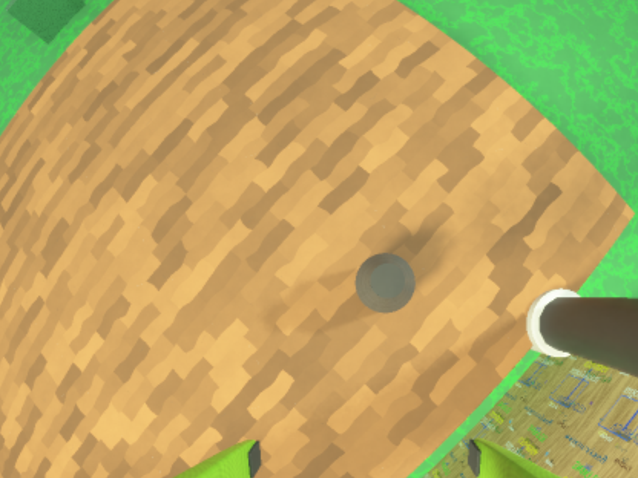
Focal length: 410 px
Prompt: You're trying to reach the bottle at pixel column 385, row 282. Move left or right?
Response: Right

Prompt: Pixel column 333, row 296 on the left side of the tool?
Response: Yes

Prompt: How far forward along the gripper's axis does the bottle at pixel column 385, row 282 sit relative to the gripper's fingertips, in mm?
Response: Roughly 193 millimetres

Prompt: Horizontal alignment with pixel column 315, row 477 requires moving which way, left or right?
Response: Left

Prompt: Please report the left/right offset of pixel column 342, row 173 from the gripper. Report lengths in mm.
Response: Left 27 millimetres

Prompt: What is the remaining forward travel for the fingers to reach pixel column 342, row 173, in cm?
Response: Roughly 35.8 centimetres

